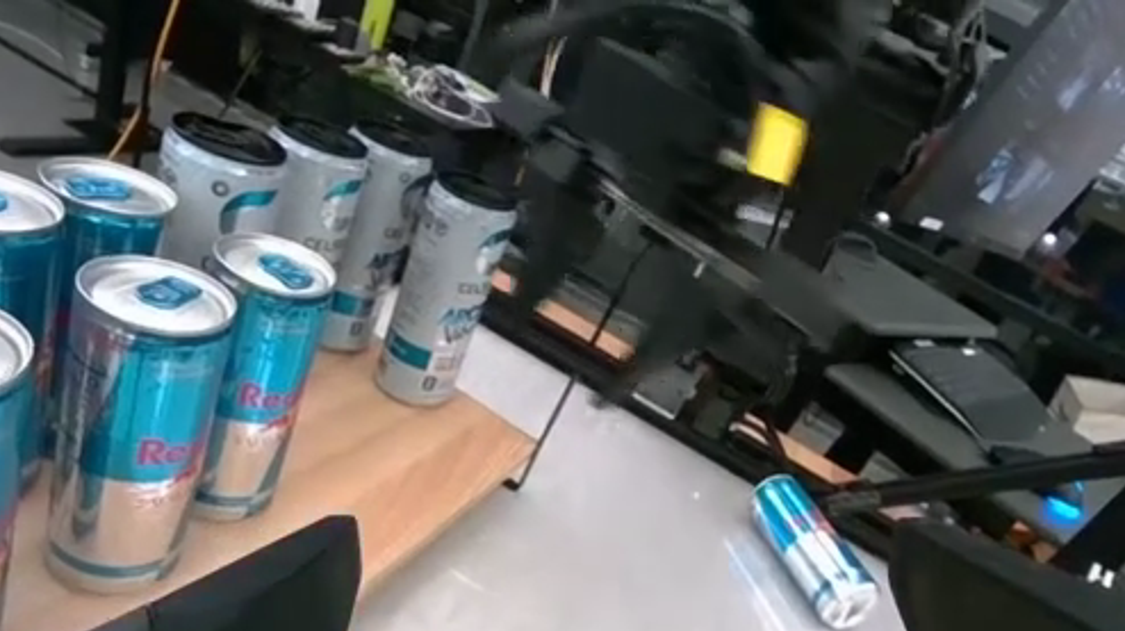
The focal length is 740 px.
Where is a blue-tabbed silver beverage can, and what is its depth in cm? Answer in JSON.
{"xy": [276, 274], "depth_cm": 31.0}
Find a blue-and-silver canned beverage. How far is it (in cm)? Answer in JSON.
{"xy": [153, 308], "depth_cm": 25.4}
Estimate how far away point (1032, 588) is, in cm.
8.0
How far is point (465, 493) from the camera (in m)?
0.47
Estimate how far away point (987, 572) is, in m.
0.09
